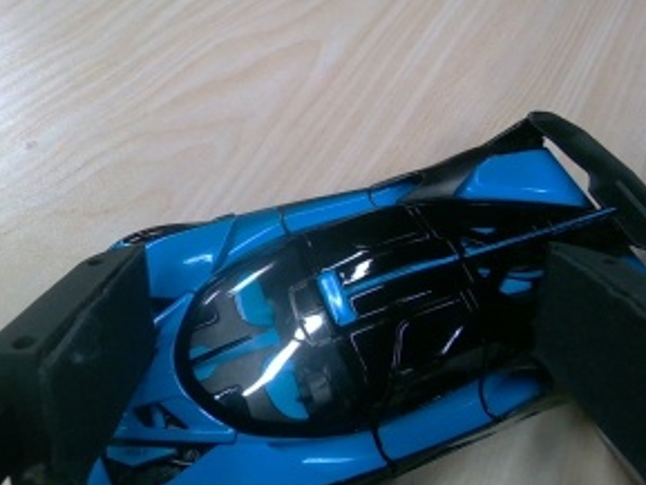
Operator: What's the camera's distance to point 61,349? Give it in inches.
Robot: ~2.4 inches
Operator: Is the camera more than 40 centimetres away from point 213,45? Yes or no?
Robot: No
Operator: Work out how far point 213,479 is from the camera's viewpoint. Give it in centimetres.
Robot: ~7.9 centimetres
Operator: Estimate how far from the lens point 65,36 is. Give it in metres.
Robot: ~0.177 metres
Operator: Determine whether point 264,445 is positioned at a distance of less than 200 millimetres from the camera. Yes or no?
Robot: Yes
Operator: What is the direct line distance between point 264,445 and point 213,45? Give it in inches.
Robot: ~6.0 inches
